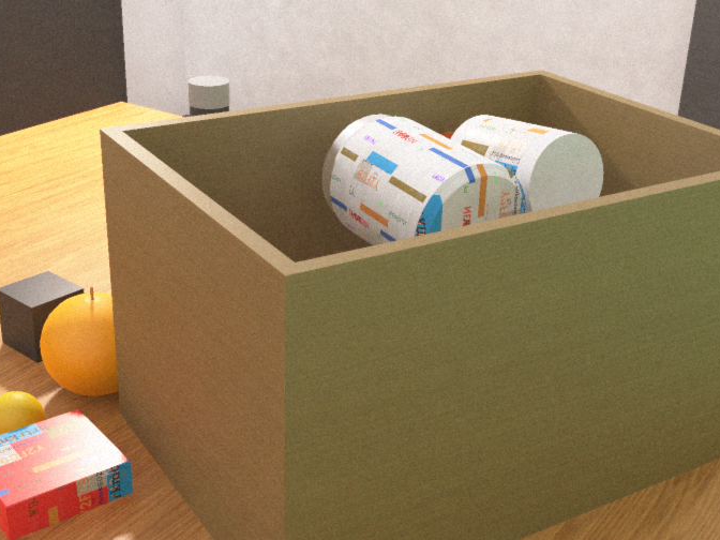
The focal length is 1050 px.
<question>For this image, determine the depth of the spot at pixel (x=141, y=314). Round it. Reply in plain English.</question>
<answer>Estimated at 27 in.</answer>
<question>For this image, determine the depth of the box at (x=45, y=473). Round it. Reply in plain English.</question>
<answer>Estimated at 26 in.</answer>
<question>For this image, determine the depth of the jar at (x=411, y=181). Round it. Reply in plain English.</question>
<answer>Estimated at 26 in.</answer>
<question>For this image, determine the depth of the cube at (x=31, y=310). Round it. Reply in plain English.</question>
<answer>Estimated at 33 in.</answer>
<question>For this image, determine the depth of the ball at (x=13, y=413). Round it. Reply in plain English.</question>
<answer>Estimated at 28 in.</answer>
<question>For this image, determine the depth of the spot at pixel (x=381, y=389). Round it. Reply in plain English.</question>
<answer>Estimated at 22 in.</answer>
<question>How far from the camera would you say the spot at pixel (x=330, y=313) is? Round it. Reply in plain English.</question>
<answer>Around 20 in.</answer>
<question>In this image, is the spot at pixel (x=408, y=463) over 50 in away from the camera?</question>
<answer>no</answer>
